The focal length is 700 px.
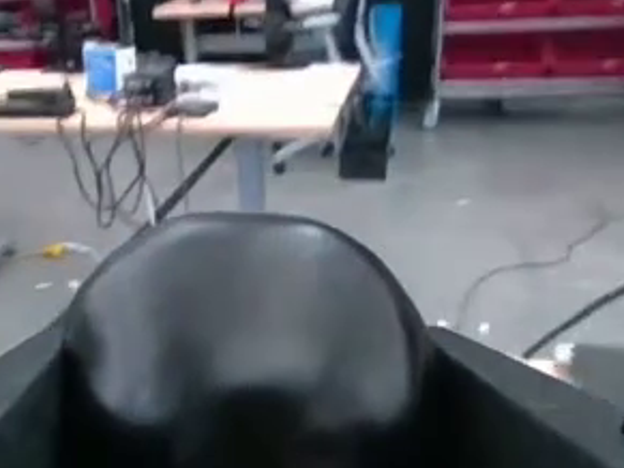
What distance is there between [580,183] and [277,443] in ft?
11.899

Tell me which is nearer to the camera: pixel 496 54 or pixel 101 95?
pixel 101 95

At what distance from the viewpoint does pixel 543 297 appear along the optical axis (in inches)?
100.11

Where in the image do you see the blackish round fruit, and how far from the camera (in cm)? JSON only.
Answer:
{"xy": [243, 411], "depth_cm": 8.2}

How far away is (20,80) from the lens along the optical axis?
2.194m

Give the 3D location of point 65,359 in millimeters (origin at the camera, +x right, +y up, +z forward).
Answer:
(-34, -17, 91)

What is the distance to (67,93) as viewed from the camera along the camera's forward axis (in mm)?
1913

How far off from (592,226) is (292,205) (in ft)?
4.063

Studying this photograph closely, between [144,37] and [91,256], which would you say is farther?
[144,37]

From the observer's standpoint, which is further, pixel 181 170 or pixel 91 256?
pixel 181 170

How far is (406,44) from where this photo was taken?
425.4 centimetres

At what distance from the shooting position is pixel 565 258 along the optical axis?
2.794 meters

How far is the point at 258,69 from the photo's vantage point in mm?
2290

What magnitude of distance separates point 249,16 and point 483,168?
4.891ft

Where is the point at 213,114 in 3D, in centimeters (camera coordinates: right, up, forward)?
(-26.6, 31.5, 182.5)

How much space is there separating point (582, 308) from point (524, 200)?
925mm

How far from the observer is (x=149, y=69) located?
1965mm

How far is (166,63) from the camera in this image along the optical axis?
2104 mm
